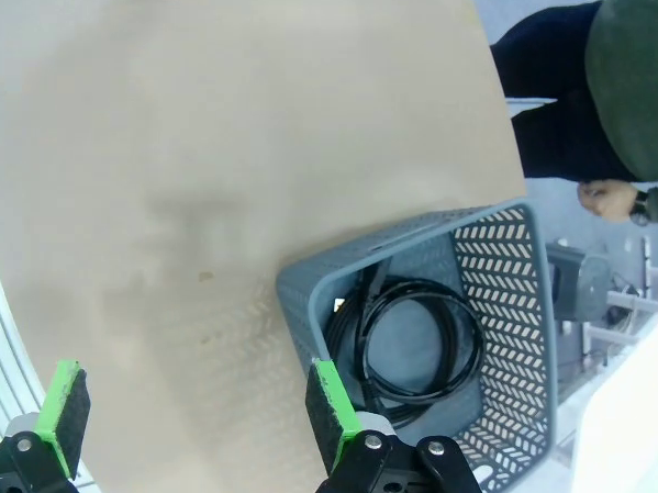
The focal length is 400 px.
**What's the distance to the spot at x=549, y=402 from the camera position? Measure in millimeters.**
about 360 millimeters

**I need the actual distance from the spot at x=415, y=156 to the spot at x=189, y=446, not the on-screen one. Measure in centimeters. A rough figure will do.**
about 38 centimeters

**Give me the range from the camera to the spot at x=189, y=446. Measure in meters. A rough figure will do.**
about 0.34 meters

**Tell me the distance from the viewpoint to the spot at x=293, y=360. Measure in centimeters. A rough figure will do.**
about 38 centimeters

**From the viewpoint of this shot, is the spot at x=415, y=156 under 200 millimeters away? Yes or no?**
no

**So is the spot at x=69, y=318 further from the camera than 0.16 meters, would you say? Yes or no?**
yes

